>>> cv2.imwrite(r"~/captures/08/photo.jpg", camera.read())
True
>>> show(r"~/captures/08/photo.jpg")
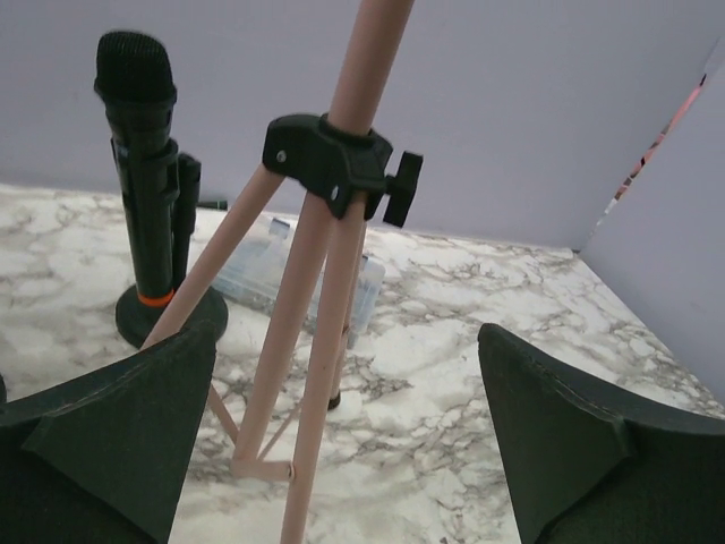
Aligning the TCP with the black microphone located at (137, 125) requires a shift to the left.
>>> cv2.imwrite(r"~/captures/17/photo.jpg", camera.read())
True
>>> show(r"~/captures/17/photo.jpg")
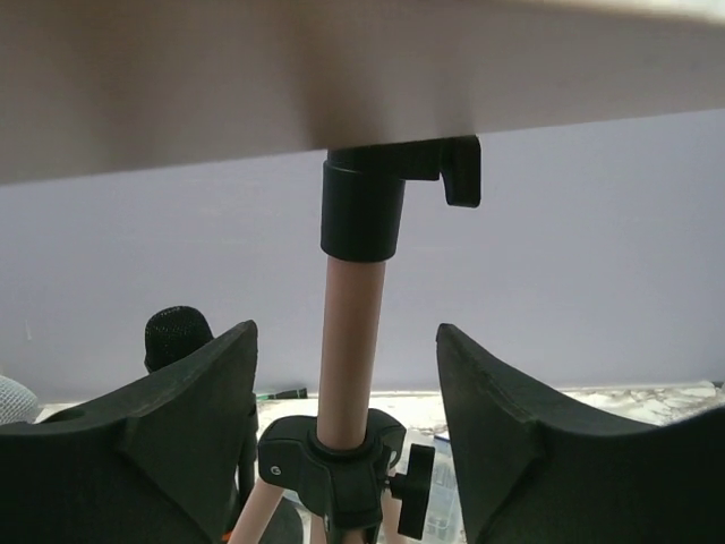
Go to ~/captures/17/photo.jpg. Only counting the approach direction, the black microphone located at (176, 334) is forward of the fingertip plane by 7.8 cm.
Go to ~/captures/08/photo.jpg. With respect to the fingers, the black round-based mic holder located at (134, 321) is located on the left.
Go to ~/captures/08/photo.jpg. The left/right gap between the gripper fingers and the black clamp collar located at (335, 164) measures 0.6 cm left.
